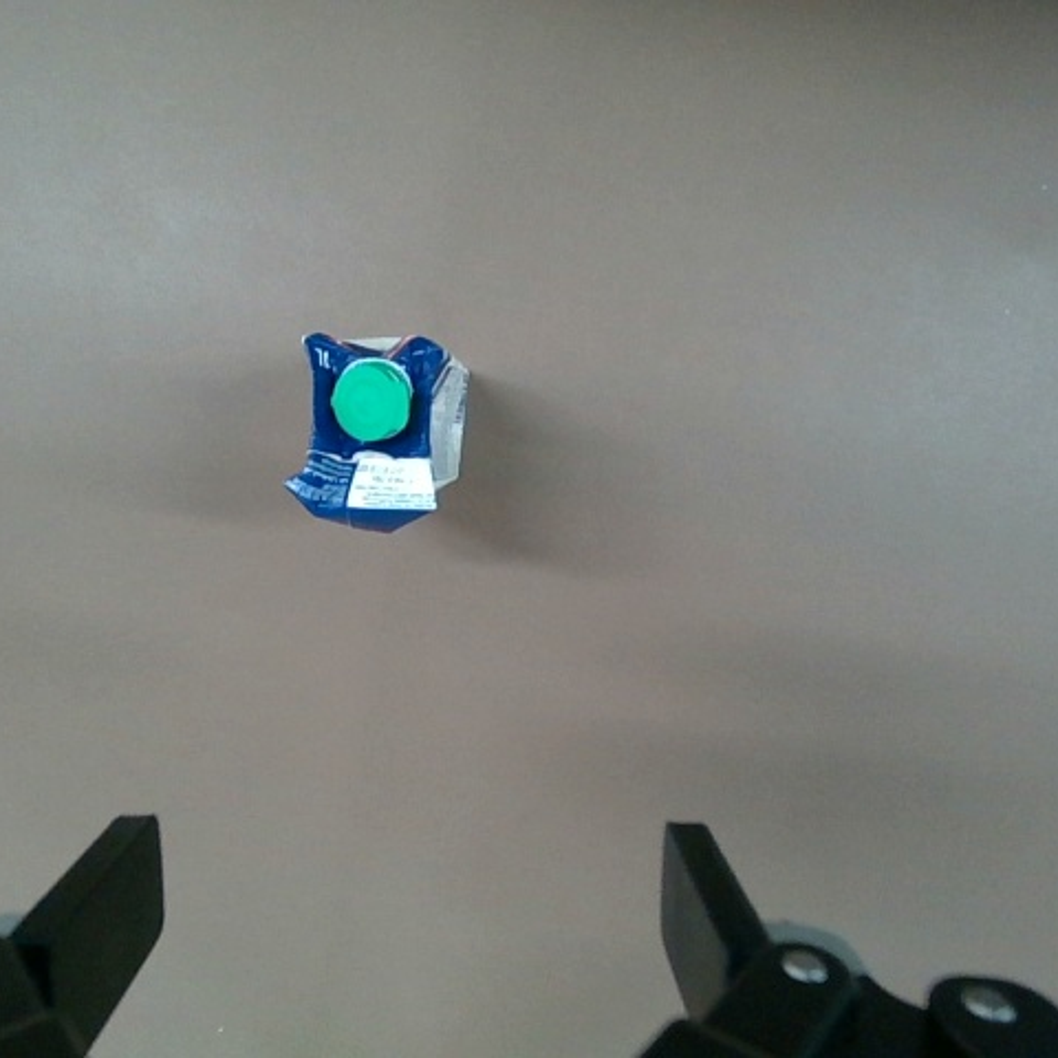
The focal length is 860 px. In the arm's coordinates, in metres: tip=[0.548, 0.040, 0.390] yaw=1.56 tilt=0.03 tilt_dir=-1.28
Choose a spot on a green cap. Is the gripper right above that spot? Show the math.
Green cap: at (371, 402)
Where the gripper would land: (473, 548)
Error right in the picture ≈ -0.035 m
Error up in the picture ≈ 0.090 m
Picture right, in the arm's axes = (cos(yaw), sin(yaw)) = (cos(1.56), sin(1.56)) = (0.011, 1.000)
Picture up, in the arm's axes = (-sin(yaw), cos(yaw)) = (-1.000, 0.011)
Move = error right × picture right + error up × picture up = -0.035 × (0.011, 1.000) + 0.090 × (-1.000, 0.011) = (-0.090, -0.034) m
Target = tip + move = (0.548, 0.040) + (-0.090, -0.034) = (0.458, 0.006) m
Distance to move = √((-0.090)² + (-0.034)²) = 0.096 m
Lined up (within 0.02 m)? 0.096 ≥ 0.02, so no
